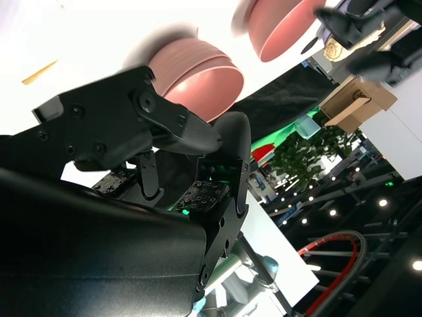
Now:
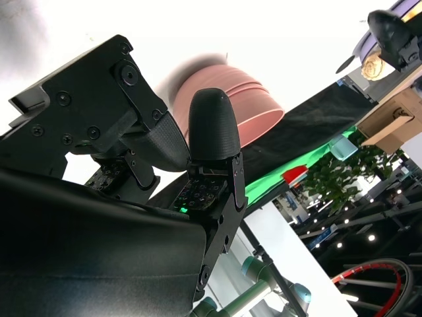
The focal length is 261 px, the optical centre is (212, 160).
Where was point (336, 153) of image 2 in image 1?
[301, 132]
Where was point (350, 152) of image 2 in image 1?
[314, 131]
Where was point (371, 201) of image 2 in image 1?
[333, 179]
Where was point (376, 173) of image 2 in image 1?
[338, 152]
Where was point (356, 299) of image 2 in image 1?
[318, 268]
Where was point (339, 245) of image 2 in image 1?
[304, 221]
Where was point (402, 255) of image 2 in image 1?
[358, 227]
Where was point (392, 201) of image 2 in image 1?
[351, 178]
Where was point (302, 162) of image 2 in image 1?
[270, 141]
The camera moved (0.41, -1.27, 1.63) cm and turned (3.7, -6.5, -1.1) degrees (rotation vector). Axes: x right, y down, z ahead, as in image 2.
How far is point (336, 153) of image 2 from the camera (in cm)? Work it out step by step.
In image 1: (301, 132)
Lens distortion: small
With the camera's turn undone = (301, 132) rotated by (-3.7, 6.5, 1.1) degrees = (335, 150)
Shift in y = 150 − 153 = -3 px, too small to triangulate
Depth ≈ 102.8 cm
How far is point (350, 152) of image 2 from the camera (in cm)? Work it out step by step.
In image 1: (314, 131)
Lens distortion: small
With the camera's turn undone = (314, 131) rotated by (-3.7, 6.5, 1.1) degrees = (350, 149)
Shift in y = 149 − 152 = -3 px, too small to triangulate
Depth ≈ 100.4 cm
